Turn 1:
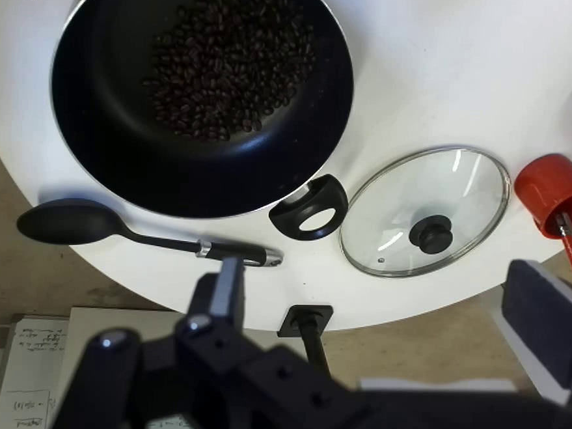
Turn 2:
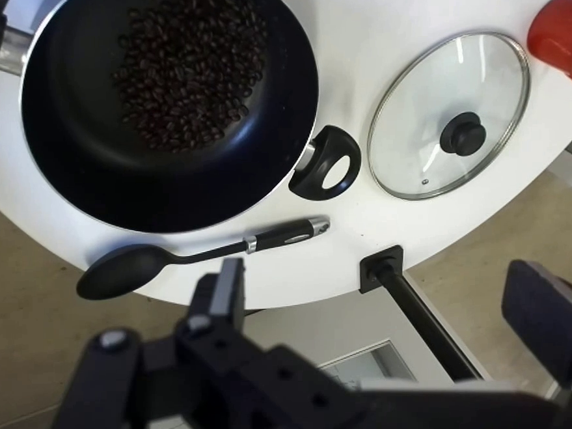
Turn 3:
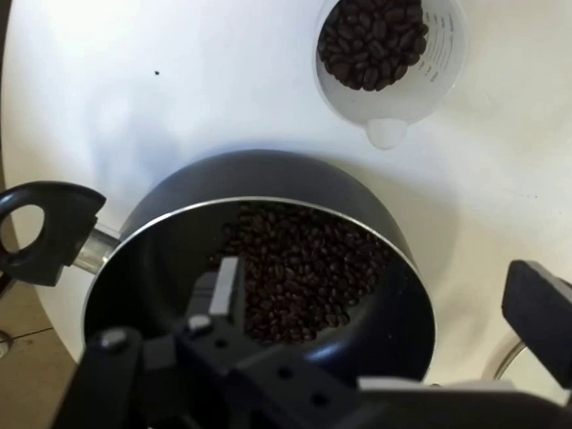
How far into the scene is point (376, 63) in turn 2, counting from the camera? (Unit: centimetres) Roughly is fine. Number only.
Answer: 56
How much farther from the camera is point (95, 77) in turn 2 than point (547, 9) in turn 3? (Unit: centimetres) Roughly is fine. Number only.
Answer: 13
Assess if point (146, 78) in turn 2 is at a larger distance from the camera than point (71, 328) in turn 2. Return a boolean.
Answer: false
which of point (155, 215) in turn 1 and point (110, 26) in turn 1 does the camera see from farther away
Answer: point (155, 215) in turn 1
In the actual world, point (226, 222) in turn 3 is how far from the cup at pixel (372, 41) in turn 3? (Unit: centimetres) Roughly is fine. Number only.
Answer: 19
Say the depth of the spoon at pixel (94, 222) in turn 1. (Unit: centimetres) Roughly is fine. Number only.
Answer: 57
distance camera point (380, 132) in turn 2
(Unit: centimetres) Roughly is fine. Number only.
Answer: 64
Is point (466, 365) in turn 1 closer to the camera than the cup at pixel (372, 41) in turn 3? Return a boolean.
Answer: false
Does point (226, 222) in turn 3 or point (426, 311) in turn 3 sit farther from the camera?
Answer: point (226, 222) in turn 3
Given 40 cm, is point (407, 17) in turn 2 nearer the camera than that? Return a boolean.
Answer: false
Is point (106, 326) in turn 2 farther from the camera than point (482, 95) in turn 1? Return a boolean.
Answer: true
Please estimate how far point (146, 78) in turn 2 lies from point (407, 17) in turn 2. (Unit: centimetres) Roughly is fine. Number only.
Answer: 29
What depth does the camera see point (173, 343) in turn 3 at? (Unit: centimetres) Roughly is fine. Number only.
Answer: 11
